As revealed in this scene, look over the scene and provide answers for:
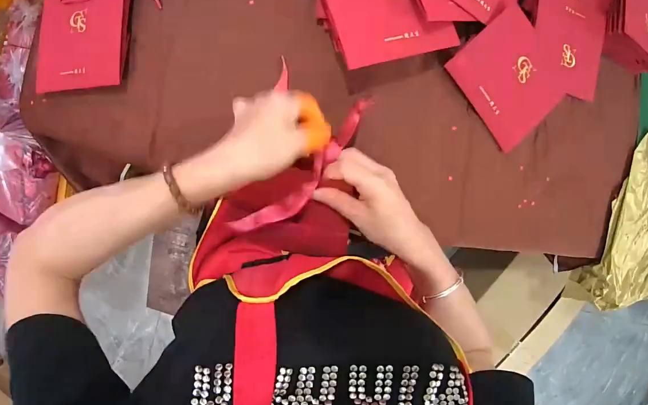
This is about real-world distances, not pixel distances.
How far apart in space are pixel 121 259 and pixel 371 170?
0.91m

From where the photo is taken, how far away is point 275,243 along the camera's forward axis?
1.397 feet

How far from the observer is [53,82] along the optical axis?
1.089 feet

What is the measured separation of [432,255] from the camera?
0.35 metres

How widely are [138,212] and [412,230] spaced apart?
0.25m

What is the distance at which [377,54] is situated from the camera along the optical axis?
339 mm

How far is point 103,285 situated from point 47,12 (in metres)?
0.91

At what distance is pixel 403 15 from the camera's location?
13.21 inches

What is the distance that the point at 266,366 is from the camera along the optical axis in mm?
194

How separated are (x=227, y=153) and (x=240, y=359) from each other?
15.4 centimetres

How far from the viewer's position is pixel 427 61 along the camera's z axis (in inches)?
15.56

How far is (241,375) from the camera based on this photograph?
0.613ft

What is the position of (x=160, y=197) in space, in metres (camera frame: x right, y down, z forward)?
(-0.124, -0.002, 0.250)

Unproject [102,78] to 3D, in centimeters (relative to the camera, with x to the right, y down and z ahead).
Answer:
(-26.0, -14.4, 33.9)

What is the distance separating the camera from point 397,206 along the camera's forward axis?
13.23 inches

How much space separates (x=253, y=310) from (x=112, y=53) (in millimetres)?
332

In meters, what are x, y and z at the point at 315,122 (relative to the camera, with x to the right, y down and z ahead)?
(-0.007, -0.072, 0.316)
